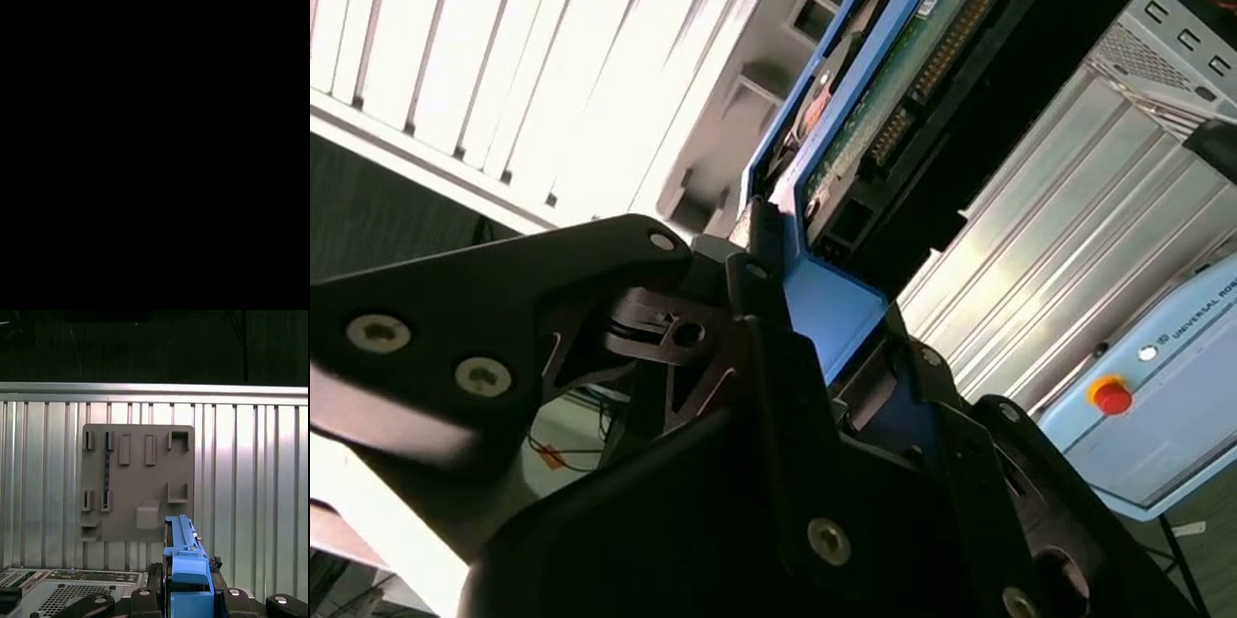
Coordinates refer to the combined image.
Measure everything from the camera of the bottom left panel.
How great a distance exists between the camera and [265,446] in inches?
18.39

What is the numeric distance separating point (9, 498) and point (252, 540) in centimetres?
46.3

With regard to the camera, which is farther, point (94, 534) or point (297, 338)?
point (297, 338)

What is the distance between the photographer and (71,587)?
39.9 cm

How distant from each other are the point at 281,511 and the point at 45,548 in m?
0.45

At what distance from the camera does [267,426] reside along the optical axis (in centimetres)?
46.8

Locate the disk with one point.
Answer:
(181,542)

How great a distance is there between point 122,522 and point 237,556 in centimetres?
22.3

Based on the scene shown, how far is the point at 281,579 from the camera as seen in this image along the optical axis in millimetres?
459

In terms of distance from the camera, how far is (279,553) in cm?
46.1

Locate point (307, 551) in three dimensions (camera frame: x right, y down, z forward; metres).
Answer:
(0.289, 0.165, 0.458)

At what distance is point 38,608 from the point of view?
1.123 ft

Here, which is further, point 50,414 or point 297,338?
point 297,338

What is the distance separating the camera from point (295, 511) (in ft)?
1.51

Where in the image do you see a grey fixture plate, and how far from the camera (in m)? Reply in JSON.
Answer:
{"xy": [137, 477], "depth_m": 0.466}

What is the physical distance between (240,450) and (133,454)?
199 millimetres

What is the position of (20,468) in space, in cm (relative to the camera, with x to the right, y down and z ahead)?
(-24.9, 0.9, 48.8)

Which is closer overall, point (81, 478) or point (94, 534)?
point (94, 534)

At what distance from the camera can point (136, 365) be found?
126.3 centimetres
